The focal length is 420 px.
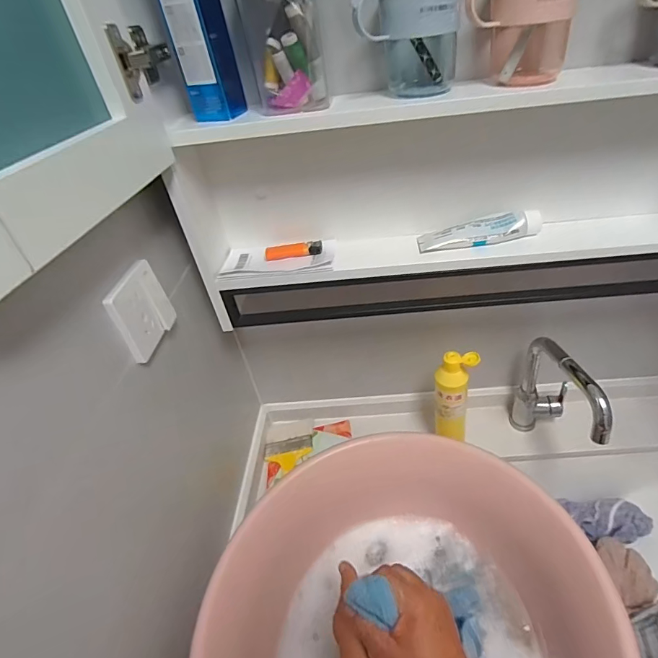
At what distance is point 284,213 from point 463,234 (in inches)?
10.24

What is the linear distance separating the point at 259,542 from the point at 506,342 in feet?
1.79

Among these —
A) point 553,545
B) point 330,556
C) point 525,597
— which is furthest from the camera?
point 330,556

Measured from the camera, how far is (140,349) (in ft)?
1.58

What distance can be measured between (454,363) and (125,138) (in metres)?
0.51

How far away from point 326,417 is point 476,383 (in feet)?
1.03

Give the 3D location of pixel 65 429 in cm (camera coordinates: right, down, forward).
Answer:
(-23.0, 8.7, 39.8)

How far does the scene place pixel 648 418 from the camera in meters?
0.81

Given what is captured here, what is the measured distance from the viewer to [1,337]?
32.5 cm

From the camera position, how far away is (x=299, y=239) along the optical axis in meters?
0.64

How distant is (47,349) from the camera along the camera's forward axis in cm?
37.5

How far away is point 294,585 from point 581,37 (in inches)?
30.36

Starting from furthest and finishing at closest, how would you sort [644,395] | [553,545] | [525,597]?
1. [644,395]
2. [525,597]
3. [553,545]

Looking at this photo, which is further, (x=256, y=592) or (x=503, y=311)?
(x=503, y=311)

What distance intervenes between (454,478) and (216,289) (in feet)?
1.40

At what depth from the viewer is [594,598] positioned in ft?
1.41

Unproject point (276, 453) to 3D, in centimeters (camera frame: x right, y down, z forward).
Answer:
(-9.8, 23.9, 84.0)

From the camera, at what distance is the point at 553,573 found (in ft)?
1.58

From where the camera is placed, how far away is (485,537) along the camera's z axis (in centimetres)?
57.4

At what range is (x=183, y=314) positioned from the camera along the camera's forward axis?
59.6 cm

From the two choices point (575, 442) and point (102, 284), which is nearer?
point (102, 284)

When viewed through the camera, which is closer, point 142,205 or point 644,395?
point 142,205

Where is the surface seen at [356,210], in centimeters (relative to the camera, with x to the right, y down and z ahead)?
(4.4, -18.8, 65.9)
